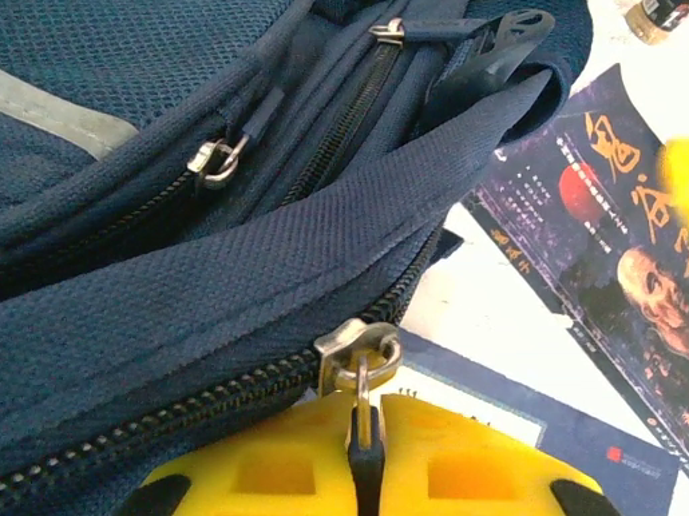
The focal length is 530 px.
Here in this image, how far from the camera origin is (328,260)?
0.074 m

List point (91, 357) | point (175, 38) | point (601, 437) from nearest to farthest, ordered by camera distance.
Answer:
point (91, 357), point (175, 38), point (601, 437)

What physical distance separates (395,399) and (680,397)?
0.250 metres

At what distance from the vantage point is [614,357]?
259 mm

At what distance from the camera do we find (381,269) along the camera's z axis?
8.2 cm

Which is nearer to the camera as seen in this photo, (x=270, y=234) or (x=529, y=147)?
(x=270, y=234)

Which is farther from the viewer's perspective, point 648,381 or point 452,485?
point 648,381

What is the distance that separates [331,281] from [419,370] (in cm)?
15.0

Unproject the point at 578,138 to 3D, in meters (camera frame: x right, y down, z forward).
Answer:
(0.138, -0.070, 0.302)

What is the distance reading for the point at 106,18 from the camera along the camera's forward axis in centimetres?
11.1

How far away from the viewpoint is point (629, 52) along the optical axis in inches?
16.14

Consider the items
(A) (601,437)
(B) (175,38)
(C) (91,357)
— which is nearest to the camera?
(C) (91,357)

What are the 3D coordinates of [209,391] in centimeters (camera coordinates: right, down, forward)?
(-1.7, 1.7, 6.7)

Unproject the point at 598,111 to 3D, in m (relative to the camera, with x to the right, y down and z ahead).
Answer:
(0.154, -0.089, 0.310)

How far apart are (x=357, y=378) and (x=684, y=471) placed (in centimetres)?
27.1

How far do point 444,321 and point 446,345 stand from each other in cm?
1.2

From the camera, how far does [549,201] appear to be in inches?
11.06

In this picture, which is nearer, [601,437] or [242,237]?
[242,237]

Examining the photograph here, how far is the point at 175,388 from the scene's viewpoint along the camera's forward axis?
0.207ft

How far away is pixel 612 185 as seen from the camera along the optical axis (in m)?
0.303

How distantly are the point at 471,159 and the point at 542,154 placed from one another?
0.215 m

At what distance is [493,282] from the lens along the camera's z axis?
0.263 metres

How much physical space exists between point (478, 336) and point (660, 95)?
0.968 ft
